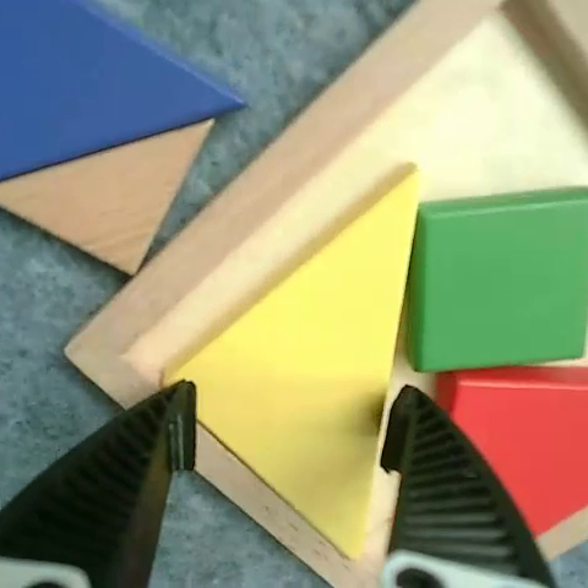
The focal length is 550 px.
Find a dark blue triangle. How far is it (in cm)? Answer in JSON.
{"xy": [59, 86], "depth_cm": 9.9}
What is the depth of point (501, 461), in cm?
12.5
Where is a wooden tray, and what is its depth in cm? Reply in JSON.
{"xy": [229, 208], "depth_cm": 10.7}
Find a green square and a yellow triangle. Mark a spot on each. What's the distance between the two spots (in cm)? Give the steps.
Green square: at (505, 276), depth ≈ 10.8 cm
Yellow triangle: at (303, 369), depth ≈ 11.8 cm
Offset in the image plane ≈ 4.2 cm
Depth offset = 11.8 − 10.8 = 1.0 cm
Straight-line distance = √(offset in the image plane² + depth offset²) = √(4.2² + 1.0²) = 4.3 cm
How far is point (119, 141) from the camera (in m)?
0.103
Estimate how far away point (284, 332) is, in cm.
11.5
